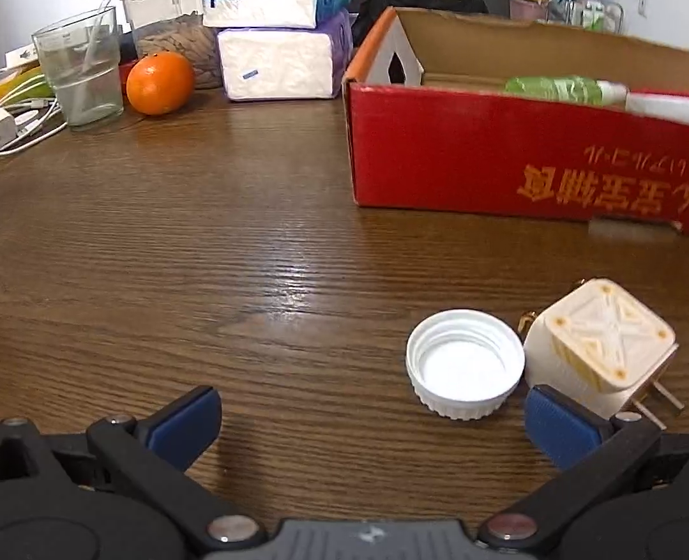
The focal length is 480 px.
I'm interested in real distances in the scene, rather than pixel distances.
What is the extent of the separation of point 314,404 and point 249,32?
0.31 metres

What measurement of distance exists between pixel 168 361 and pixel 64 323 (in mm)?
68

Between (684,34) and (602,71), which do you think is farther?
(684,34)

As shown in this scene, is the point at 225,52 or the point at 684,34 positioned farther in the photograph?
the point at 684,34

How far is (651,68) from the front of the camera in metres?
0.34

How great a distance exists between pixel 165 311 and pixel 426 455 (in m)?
0.13

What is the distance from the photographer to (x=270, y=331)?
7.59 inches

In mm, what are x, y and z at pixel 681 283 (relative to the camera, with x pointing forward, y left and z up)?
(196, -167, -3)

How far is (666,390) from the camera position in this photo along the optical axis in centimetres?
15.3

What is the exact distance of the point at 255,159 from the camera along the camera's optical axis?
30.6cm

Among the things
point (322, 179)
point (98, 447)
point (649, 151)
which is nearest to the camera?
point (98, 447)

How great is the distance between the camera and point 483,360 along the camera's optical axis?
0.530ft

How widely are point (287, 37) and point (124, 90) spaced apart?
203 millimetres

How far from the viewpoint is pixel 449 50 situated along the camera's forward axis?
15.07 inches

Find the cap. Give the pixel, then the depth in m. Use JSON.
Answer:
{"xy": [464, 363], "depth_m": 0.162}

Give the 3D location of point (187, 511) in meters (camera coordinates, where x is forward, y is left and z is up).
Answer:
(0.064, 0.024, -0.035)

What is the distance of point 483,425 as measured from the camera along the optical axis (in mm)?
153

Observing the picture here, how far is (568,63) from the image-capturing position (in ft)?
1.20
